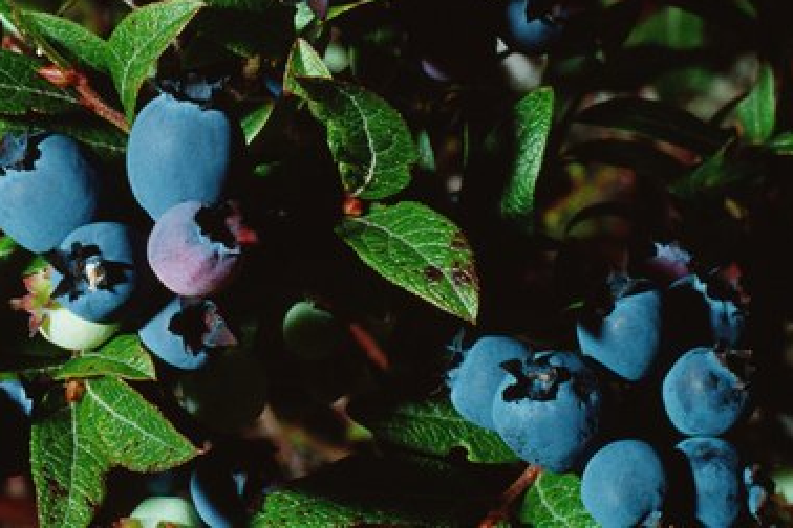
### Tell me how wide the blueberry seen at (179,147) is.
I'd estimate 9 millimeters.

### How far does the blueberry seen at (179,147) lie from the point of view of this shot?
Estimated at 171 millimeters.

